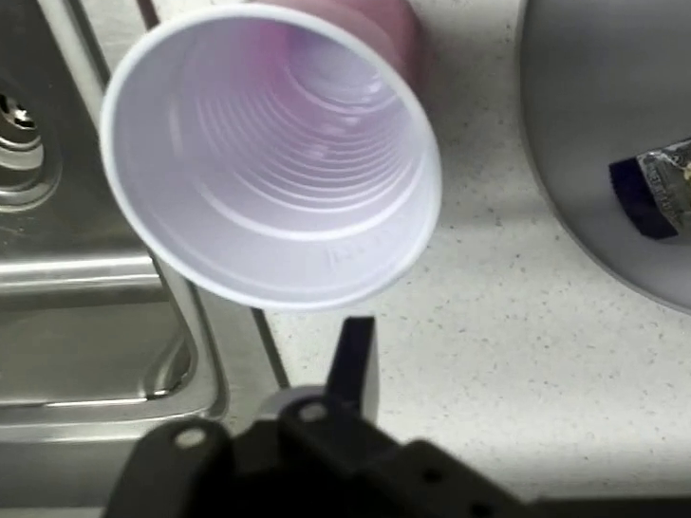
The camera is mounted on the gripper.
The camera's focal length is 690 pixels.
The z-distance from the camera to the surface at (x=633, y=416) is 0.379 m.
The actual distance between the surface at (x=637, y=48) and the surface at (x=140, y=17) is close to 0.200 m.
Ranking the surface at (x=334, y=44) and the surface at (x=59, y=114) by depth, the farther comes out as the surface at (x=59, y=114).
